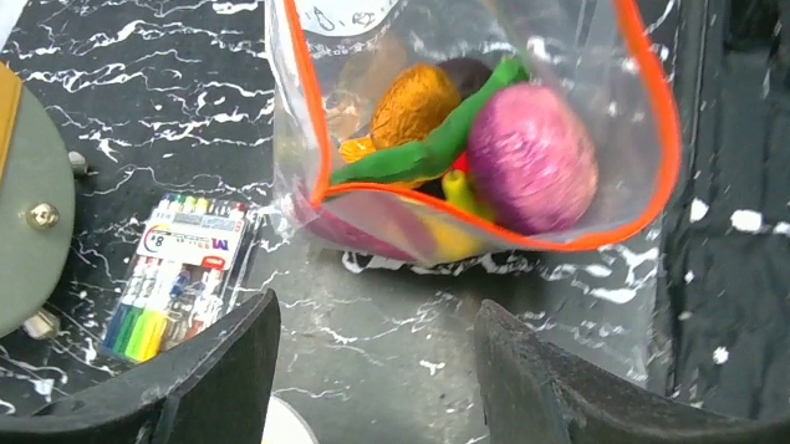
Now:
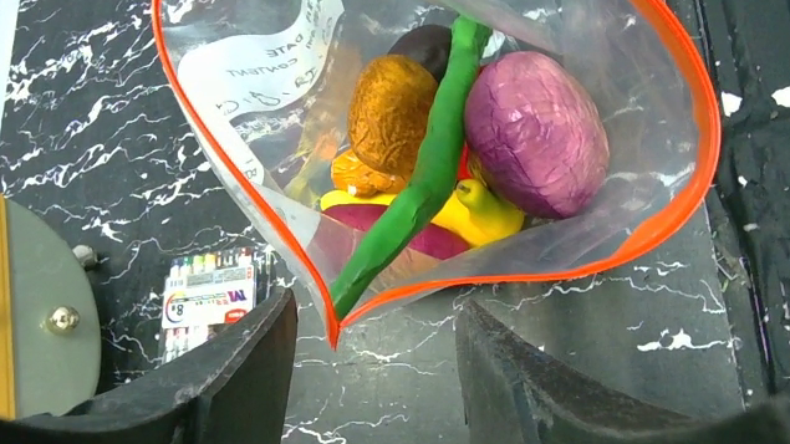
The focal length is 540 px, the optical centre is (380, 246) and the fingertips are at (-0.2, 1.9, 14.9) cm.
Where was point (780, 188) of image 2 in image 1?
[716, 291]
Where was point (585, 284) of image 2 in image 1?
[538, 323]
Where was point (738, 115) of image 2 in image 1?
[700, 222]
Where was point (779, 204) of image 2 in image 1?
[712, 304]
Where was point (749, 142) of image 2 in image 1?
[703, 247]
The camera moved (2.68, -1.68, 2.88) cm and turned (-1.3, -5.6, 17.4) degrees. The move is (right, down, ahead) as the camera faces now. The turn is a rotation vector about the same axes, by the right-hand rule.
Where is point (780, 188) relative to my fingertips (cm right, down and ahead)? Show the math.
In image 1: (716, 291)
Lens distortion: small
With the camera's turn undone = (716, 291) rotated by (1.3, 5.6, -17.4) degrees = (790, 164)
Parallax in y = 164 − 188 = -24 px
Pixels from centre = 164 − 246 = -82 px
Depth = (focal length × move down − pixels from centre × move ahead) / parallax = (540 × (-1.68) − (-82) × 2.88) / (-24) = (-907.2 − (-236.16)) / (-24) = -671.04 / (-24) = 28.0 cm
Right of the camera ≈ 21.1 cm
Down from the camera ≈ -3.1 cm
From the fingertips = (right, down, depth) − fingertips = (21.1, -3.1, 28.0) − (-0.2, 1.9, 14.9) = (21.3, -5.0, 13.1) cm
Between the fingers? no
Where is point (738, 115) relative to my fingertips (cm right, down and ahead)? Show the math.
In image 1: (700, 222)
Lens distortion: small, but the shift is too small to rely on once the turn is undone
Depth by eye ≈ 29.3 cm
Right of the camera ≈ 19.7 cm
Down from the camera ≈ -7.2 cm
From the fingertips = (right, down, depth) − fingertips = (19.7, -7.2, 29.3) − (-0.2, 1.9, 14.9) = (19.9, -9.1, 14.4) cm
Between the fingers? no
